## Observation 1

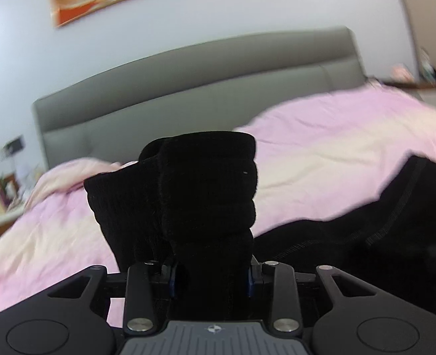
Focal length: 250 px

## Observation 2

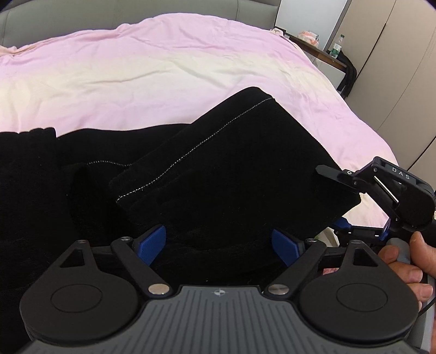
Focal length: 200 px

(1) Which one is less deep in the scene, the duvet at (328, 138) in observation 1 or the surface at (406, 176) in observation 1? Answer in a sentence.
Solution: Between the duvet at (328, 138) in observation 1 and the surface at (406, 176) in observation 1, the lens is nearest to the surface at (406, 176) in observation 1.
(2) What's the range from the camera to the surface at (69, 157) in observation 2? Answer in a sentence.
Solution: The camera sees the surface at (69, 157) in observation 2 at a depth of 18.3 centimeters.
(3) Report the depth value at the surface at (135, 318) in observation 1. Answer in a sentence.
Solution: The distance from the camera to the surface at (135, 318) in observation 1 comes out to 6.1 centimeters.
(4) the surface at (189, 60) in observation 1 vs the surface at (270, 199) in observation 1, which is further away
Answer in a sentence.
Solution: Between the surface at (189, 60) in observation 1 and the surface at (270, 199) in observation 1, the object deeper in the scene is the surface at (189, 60) in observation 1.
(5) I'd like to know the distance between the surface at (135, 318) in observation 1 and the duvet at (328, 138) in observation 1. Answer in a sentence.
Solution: The distance from the surface at (135, 318) in observation 1 to the duvet at (328, 138) in observation 1 is 76.5 centimeters.
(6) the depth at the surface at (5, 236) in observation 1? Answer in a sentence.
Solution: Looking through the camera, the surface at (5, 236) in observation 1 is about 49.5 centimeters away.
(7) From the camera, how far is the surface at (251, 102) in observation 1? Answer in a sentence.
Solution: The distance from the camera to the surface at (251, 102) in observation 1 comes out to 111.0 centimeters.
